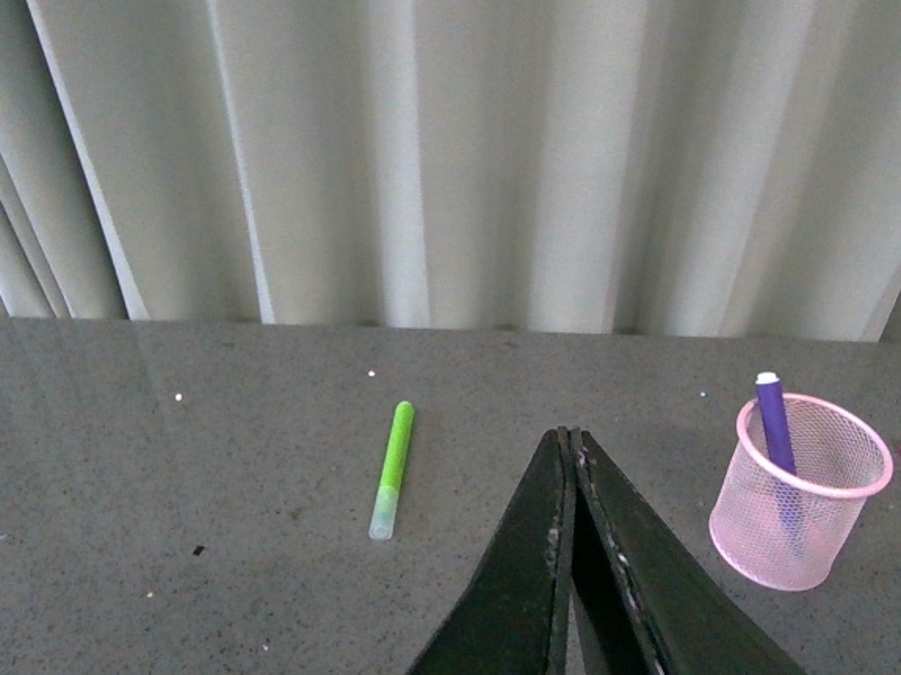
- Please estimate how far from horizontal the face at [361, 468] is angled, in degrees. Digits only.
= 0
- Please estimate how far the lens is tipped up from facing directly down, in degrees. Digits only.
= 58
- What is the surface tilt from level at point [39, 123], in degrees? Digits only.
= 86
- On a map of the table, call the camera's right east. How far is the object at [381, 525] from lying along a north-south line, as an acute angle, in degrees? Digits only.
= 4
